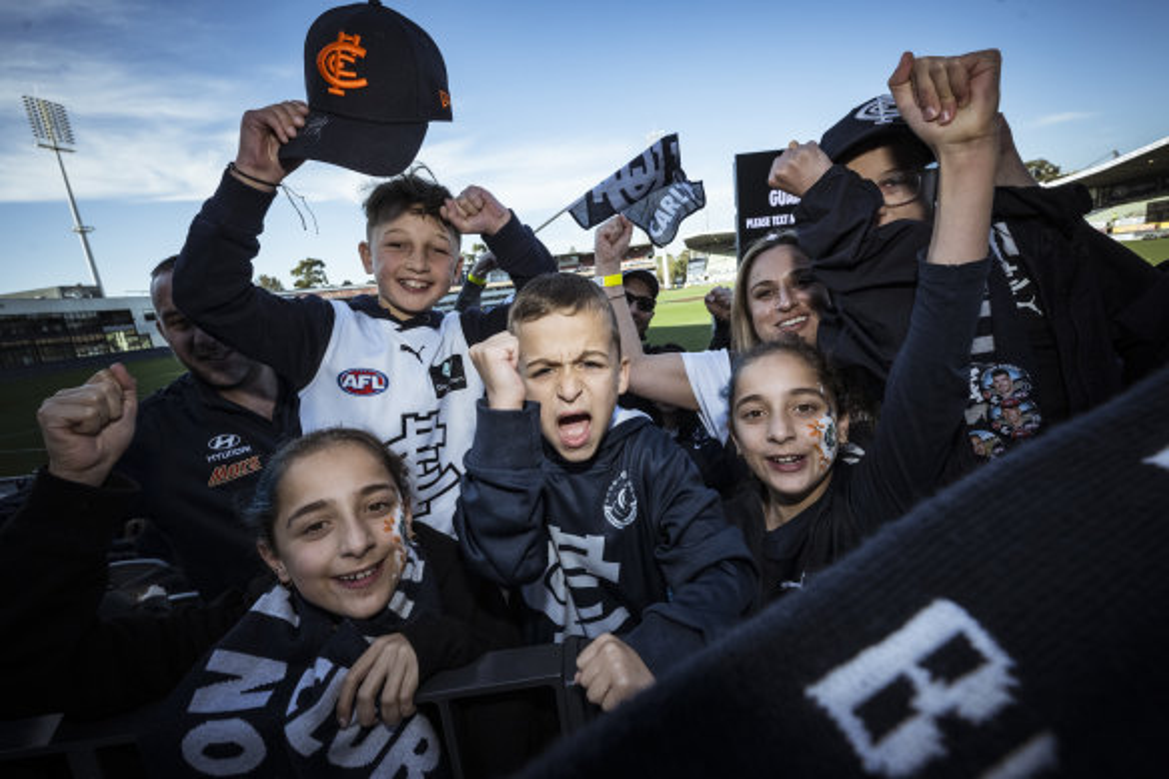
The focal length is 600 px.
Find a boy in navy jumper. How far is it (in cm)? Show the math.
Location: (591, 499)
Edge pixels: (515, 303), (659, 671)
Size in pixels = sqrt((659 - 515)^2 + (671 - 303)^2) = 395 px
Real size ≈ 54.0 cm
Depth = focal length * real size / size in pixels = 600 * 54.0 / 395 = 82.0 cm
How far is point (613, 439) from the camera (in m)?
0.86
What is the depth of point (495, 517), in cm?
70.0
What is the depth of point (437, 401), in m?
1.07
